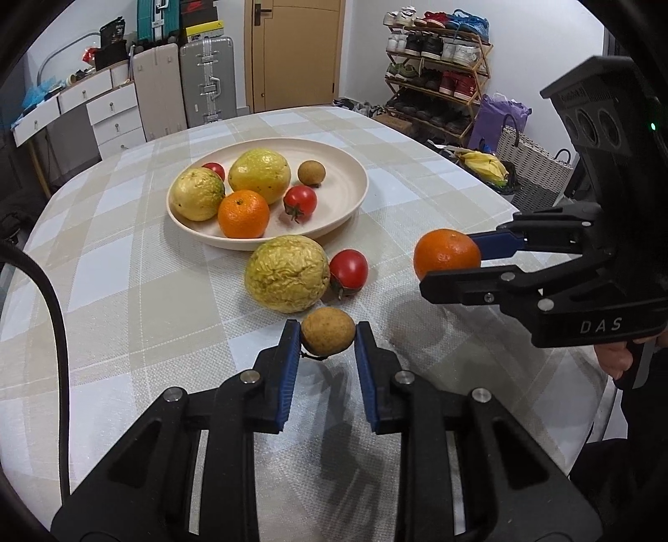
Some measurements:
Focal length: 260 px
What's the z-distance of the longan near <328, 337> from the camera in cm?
11.8
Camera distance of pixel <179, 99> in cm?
133.1
